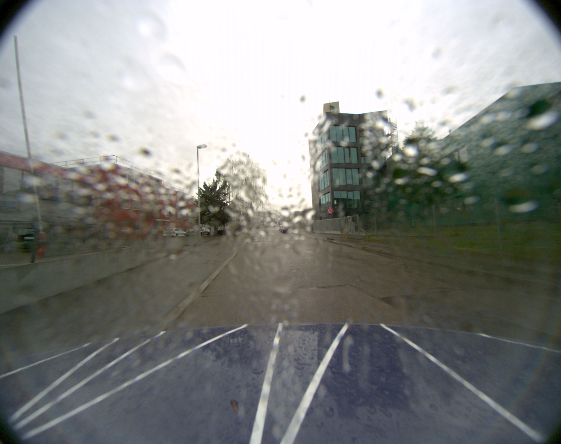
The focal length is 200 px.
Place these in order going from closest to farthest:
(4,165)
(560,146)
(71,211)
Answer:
(560,146)
(4,165)
(71,211)

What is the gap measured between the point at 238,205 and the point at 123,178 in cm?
1572

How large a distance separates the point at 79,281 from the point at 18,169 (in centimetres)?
1694

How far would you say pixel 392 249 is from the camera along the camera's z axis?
11.0 meters

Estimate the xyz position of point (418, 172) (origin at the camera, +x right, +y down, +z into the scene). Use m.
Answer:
(11.38, -4.25, 16.40)

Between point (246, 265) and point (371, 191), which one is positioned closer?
point (246, 265)

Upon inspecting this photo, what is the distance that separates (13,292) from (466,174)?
941 inches

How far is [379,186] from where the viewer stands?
3578 centimetres

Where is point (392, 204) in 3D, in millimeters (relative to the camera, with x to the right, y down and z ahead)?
(19436, -3509, 34552)

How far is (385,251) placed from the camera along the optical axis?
10548 millimetres

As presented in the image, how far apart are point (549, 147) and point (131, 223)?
38478 mm

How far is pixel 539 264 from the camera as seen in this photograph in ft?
19.7

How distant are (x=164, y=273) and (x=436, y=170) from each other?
16707 millimetres

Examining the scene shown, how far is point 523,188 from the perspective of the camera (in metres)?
11.7

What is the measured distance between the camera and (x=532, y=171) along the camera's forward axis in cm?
1156

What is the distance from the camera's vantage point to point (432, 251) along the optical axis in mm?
9542

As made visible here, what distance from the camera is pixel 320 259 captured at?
31.4 feet

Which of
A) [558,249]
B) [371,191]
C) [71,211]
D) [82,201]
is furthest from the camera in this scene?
[371,191]

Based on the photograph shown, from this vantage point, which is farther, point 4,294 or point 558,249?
point 558,249

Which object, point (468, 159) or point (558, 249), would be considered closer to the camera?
point (558, 249)

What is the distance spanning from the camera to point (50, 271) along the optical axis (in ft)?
14.0

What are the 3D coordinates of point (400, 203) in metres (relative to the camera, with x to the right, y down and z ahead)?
(19.21, -3.30, 31.76)

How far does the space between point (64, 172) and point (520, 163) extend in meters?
32.7
